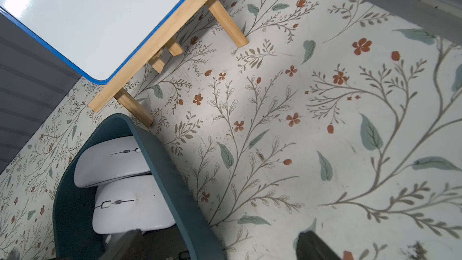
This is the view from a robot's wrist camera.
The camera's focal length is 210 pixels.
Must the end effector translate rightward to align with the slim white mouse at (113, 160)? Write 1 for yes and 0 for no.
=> 0
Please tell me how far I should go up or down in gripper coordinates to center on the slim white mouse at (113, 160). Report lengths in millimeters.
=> Move 68mm down.
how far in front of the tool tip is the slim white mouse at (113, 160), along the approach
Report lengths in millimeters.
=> The slim white mouse at (113, 160) is 152mm ahead.
